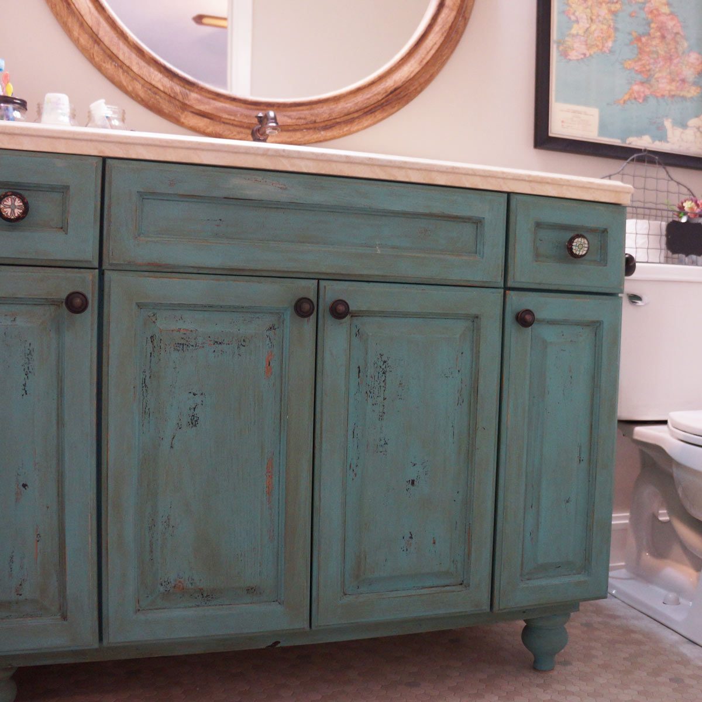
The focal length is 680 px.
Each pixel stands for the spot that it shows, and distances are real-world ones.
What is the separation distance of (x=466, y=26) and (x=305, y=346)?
103cm

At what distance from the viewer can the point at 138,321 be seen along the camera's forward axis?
3.11 ft

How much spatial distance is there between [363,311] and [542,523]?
1.60 ft

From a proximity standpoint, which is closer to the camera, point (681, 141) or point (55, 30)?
point (55, 30)

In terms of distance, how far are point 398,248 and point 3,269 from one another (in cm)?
56

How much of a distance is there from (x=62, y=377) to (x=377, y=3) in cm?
111

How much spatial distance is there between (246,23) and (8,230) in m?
0.79

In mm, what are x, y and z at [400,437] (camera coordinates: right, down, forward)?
(78, 136, 1067)

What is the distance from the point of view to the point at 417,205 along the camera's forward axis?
3.45 feet

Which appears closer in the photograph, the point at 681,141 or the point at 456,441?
the point at 456,441

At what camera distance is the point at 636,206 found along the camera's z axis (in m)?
1.79

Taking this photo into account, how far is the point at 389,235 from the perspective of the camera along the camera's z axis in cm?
105

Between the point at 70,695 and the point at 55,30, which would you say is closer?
the point at 70,695

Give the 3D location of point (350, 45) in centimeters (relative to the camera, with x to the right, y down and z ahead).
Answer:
(0, -68, 151)

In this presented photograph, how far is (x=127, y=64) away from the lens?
1.36 m

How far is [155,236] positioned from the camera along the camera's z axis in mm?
951

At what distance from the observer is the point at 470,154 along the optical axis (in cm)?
165

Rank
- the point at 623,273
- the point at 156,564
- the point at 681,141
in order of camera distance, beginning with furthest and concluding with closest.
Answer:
the point at 681,141, the point at 623,273, the point at 156,564

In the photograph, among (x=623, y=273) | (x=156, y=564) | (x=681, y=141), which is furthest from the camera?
(x=681, y=141)

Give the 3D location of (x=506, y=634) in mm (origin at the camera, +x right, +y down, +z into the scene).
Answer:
(329, 599, 1431)

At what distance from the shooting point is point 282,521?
3.36 ft

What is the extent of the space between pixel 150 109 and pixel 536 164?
936 millimetres

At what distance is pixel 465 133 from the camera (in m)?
1.65
